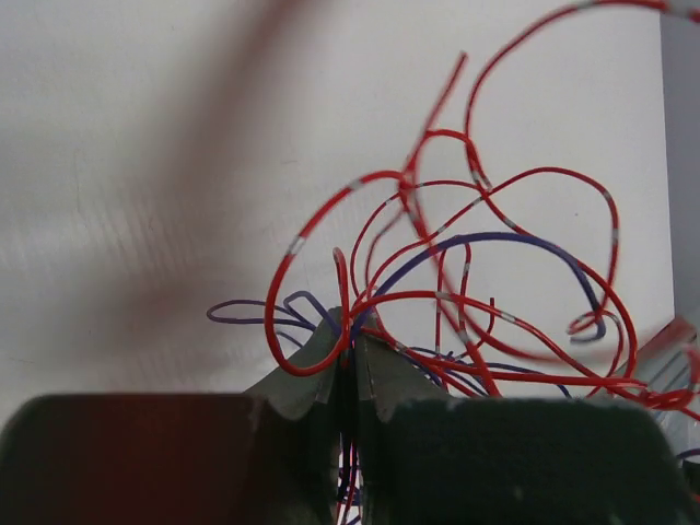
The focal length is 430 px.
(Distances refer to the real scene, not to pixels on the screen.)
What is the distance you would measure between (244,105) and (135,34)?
0.171 ft

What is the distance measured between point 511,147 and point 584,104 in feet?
0.398

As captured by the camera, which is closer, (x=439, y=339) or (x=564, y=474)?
(x=564, y=474)

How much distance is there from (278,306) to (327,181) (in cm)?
7.3

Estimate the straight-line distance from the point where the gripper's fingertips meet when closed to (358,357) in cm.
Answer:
4.9

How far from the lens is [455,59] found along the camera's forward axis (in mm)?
288

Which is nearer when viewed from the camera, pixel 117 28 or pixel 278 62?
pixel 117 28

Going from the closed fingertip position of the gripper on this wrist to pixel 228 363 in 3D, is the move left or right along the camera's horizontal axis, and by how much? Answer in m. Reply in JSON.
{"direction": "left", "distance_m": 0.058}

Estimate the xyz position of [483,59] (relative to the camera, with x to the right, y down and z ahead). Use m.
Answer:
(0.094, -0.150, 0.304)

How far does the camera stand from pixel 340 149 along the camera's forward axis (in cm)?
23.9

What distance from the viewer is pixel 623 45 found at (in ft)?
1.393

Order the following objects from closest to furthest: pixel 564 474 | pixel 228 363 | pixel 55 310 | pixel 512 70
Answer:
1. pixel 564 474
2. pixel 55 310
3. pixel 228 363
4. pixel 512 70

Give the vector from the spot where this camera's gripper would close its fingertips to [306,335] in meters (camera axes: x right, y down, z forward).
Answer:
(-0.023, 0.018, 0.082)

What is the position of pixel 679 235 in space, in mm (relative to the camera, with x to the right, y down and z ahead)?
(429, -44, 555)

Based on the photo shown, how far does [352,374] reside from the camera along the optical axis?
10.4 cm

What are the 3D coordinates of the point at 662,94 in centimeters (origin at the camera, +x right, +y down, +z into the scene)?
(35.3, -19.9, 48.2)

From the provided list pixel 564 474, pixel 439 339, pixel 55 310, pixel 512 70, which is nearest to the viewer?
pixel 564 474

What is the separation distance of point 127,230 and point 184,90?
67mm

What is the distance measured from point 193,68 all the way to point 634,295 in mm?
488

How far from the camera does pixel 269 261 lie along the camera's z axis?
21.8cm

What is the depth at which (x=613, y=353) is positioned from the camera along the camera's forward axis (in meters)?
0.448

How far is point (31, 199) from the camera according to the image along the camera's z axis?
0.161m

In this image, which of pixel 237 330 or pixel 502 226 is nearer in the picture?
pixel 237 330

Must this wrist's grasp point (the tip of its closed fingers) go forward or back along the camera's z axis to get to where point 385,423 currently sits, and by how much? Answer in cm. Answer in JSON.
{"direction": "back", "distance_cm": 10.9}

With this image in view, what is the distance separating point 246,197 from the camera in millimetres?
209

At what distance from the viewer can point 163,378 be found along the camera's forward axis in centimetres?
19.1

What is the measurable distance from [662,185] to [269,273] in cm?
50.2
